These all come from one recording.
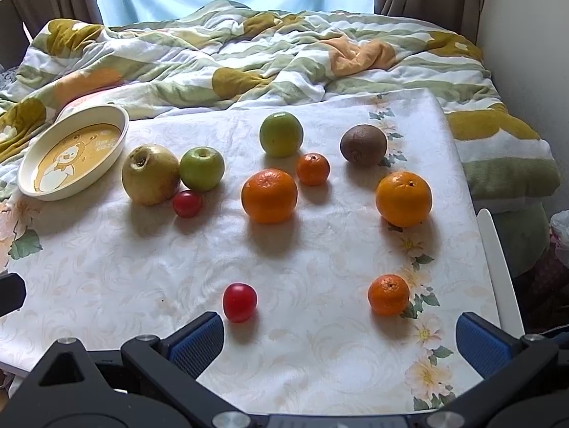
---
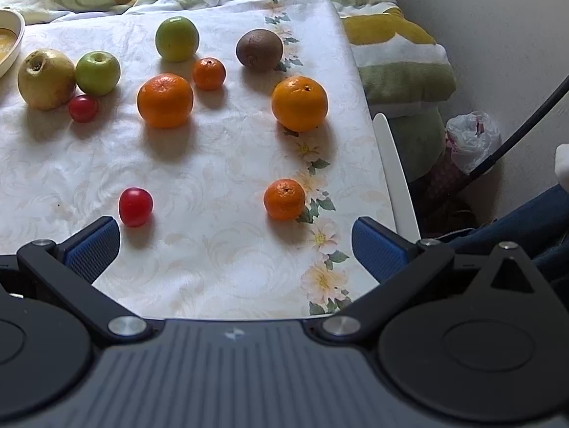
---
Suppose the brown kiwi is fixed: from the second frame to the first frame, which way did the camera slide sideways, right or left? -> Left.
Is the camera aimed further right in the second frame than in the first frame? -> Yes.
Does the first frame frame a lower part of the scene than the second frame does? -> No.
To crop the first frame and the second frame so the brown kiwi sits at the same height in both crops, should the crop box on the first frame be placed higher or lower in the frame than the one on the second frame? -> Lower.
